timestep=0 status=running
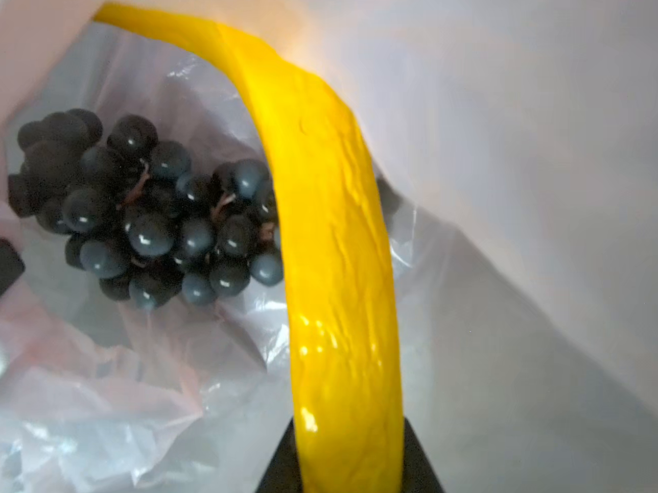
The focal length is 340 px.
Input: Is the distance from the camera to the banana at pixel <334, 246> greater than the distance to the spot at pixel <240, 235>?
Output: No.
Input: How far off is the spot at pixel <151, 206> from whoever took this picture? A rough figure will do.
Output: Around 16 cm.
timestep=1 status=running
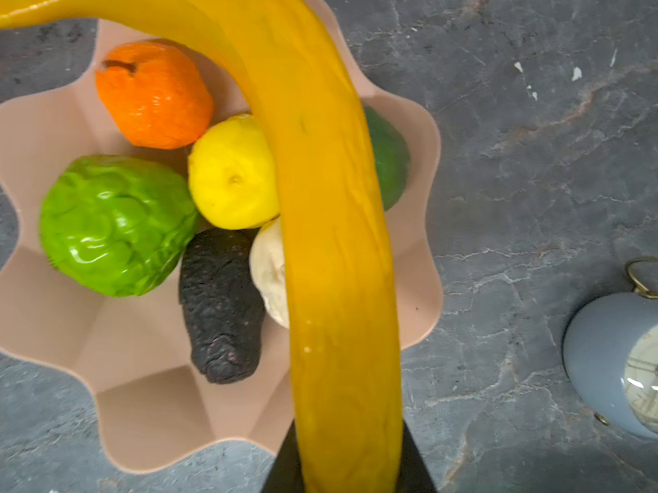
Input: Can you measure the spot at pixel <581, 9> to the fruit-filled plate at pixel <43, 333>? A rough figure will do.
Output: Around 42 cm.
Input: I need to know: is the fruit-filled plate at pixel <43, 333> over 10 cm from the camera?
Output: Yes.
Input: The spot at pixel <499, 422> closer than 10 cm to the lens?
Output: No.
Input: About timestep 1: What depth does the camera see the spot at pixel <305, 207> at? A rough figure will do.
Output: Around 7 cm.
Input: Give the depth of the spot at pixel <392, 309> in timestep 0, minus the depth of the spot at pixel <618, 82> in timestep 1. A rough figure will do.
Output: -19 cm.
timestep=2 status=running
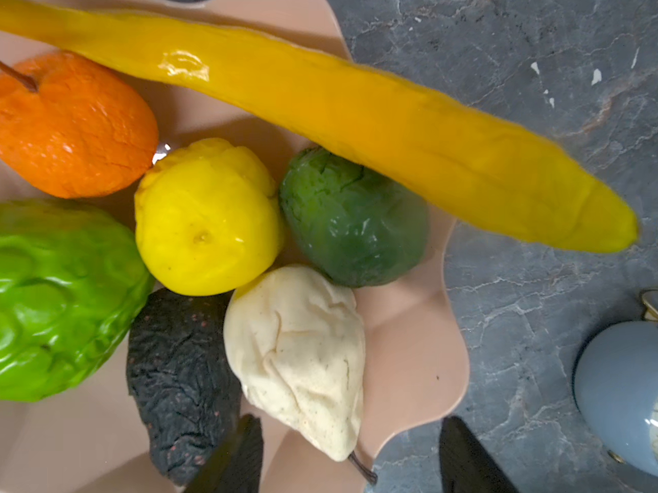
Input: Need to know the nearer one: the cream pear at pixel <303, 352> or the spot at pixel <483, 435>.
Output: The cream pear at pixel <303, 352>.
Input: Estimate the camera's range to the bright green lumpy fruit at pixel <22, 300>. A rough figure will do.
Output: Around 12 cm.
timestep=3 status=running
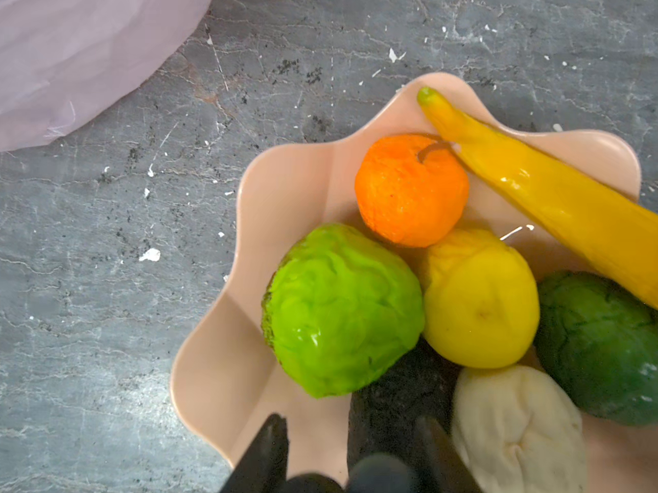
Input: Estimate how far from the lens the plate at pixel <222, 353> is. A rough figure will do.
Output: Around 17 cm.
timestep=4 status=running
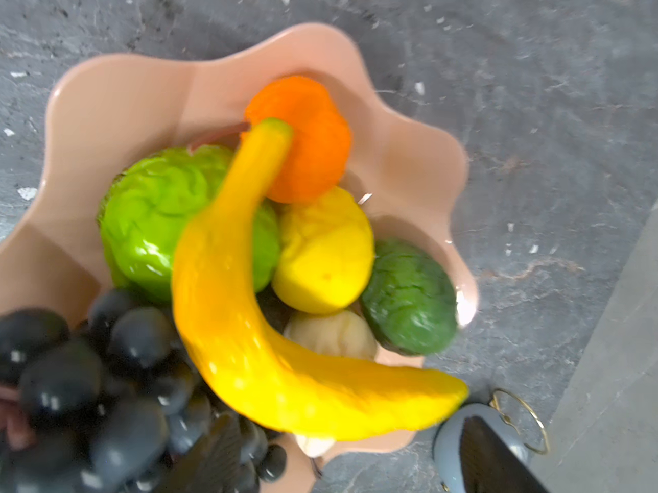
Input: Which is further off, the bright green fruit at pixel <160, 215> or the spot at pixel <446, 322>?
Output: The spot at pixel <446, 322>.
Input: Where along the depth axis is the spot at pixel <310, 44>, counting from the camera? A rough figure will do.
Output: Around 15 cm.
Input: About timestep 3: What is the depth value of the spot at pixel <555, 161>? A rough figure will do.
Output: Around 15 cm.
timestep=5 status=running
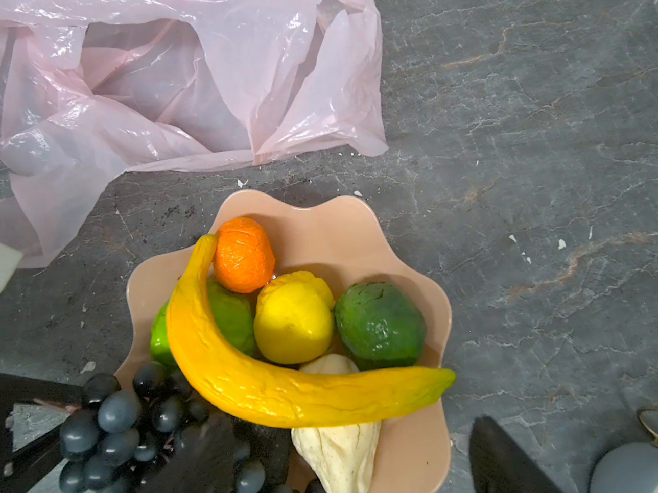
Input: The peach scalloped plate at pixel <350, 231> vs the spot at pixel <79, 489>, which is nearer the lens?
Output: The spot at pixel <79, 489>.
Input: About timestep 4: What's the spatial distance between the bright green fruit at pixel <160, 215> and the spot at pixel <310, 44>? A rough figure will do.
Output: Around 10 cm.
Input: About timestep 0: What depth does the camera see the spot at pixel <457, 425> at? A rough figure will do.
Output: Around 18 cm.
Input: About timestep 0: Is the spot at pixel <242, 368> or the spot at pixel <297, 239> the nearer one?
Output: The spot at pixel <297, 239>.
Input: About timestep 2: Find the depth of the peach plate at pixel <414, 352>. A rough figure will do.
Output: Around 17 cm.
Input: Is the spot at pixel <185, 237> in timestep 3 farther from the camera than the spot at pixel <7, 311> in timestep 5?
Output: No.
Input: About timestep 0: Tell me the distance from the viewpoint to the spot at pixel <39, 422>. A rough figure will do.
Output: Around 12 cm.
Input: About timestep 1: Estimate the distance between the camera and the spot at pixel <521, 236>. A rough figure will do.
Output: Around 26 cm.
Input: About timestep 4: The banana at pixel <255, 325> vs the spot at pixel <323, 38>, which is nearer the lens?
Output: The banana at pixel <255, 325>.
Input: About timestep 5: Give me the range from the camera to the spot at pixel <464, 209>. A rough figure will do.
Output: Around 34 cm.
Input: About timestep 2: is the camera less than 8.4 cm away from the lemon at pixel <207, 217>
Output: No.
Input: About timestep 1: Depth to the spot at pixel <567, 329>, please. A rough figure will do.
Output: Around 25 cm.
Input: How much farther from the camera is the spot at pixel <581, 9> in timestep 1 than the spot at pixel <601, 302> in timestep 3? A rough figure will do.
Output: 11 cm.
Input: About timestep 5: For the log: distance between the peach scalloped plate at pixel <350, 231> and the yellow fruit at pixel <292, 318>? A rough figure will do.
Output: Around 9 cm.
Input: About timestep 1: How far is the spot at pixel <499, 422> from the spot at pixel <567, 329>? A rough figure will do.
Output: Around 8 cm.
